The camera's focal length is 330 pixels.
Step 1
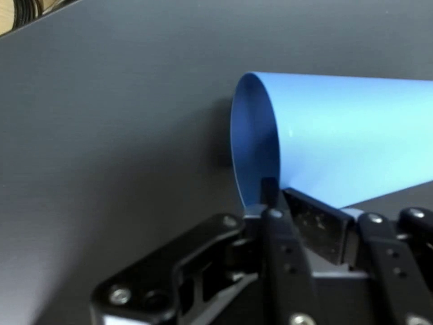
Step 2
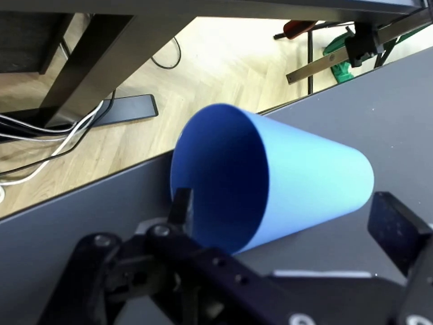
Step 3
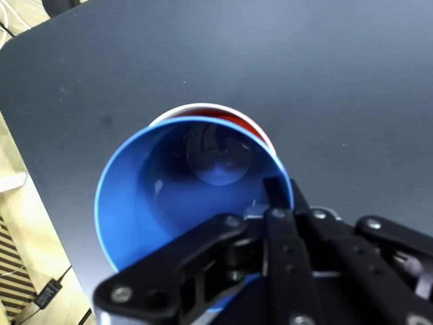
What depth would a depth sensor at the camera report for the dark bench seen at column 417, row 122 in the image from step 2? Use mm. 463
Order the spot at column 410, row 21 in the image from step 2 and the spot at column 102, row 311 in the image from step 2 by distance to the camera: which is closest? spot at column 102, row 311 in the image from step 2
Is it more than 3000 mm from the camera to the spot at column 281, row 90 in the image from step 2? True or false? False.
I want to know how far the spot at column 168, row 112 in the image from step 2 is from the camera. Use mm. 1101
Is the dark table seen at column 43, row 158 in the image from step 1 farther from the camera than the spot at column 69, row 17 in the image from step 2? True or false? False.
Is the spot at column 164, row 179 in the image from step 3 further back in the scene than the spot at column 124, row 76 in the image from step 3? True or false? False.
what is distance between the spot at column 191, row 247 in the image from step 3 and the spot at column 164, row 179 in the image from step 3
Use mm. 126
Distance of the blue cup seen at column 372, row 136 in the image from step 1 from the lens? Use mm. 166
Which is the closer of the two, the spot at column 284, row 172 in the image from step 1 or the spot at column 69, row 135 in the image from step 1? spot at column 284, row 172 in the image from step 1
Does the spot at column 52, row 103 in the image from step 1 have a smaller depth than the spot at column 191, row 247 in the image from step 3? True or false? False.
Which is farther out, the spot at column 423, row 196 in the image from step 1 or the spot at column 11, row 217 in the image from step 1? spot at column 423, row 196 in the image from step 1
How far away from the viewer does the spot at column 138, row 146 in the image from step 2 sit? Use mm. 1023
